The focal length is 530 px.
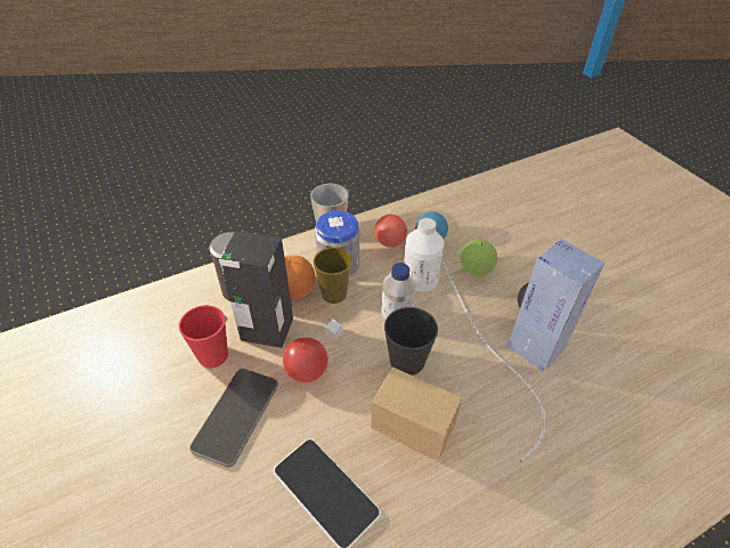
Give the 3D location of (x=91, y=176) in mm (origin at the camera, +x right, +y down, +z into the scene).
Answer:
(-1292, -461, 2521)

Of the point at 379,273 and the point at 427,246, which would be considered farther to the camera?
the point at 379,273

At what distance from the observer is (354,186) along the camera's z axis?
2.48m

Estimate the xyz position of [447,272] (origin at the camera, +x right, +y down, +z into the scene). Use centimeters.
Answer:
(16.1, -0.3, 104.1)

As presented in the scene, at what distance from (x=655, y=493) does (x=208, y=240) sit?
6.127 feet

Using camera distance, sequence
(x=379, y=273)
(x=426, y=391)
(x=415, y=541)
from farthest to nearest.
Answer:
(x=379, y=273)
(x=426, y=391)
(x=415, y=541)

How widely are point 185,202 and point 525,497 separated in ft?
6.70

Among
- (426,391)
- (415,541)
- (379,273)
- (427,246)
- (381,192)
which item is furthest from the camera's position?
(381,192)

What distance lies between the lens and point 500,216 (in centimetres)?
116.6

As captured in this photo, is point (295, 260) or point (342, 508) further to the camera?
point (295, 260)

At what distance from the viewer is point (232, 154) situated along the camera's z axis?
8.713ft

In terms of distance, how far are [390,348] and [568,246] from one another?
310mm

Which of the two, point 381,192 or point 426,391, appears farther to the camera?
point 381,192

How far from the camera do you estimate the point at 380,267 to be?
3.458 feet

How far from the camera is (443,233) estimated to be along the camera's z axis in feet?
3.49

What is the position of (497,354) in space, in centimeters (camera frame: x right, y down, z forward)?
(22.6, 13.7, 90.7)

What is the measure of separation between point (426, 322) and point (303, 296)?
9.54 inches

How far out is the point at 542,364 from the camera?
2.885 ft

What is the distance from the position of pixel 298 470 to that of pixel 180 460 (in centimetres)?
17.5

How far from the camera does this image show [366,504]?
72.8 cm

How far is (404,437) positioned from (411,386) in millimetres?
77

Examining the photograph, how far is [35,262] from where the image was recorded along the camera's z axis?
2123mm

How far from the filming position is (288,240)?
43.59 inches
